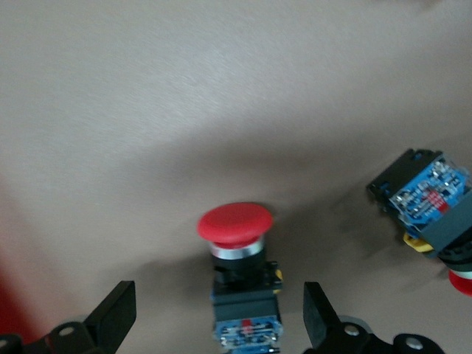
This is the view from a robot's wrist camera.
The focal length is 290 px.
What planar move lines the claw up with the red button @ column 236, row 225, no forward motion? Report lengths in cm. Return JSON. Positive means right and down.
=> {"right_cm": 1, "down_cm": -4}
